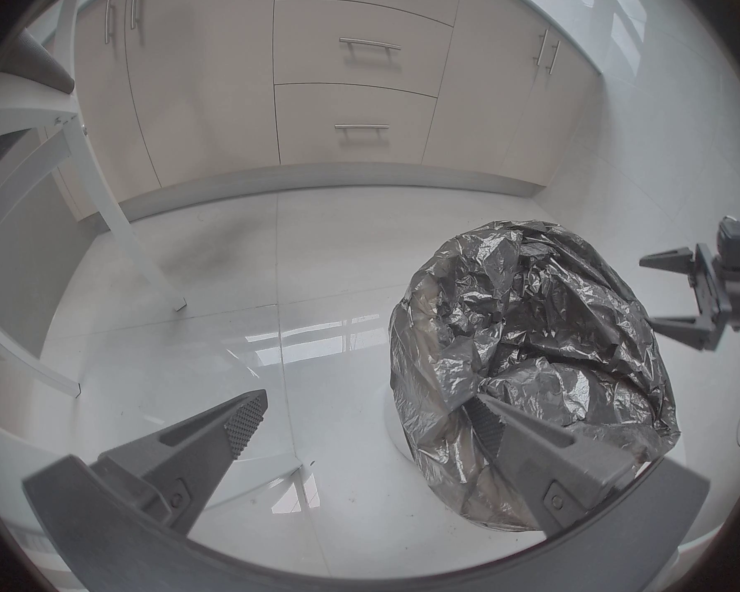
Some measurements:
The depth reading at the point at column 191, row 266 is 41.5 cm.
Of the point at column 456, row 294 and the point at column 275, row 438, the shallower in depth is the point at column 456, row 294.
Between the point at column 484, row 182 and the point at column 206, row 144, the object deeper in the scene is the point at column 484, row 182.
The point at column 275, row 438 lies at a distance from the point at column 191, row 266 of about 42.9 cm.
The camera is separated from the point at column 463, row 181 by 79.5 cm.
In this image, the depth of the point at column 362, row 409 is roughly 30.3 cm.
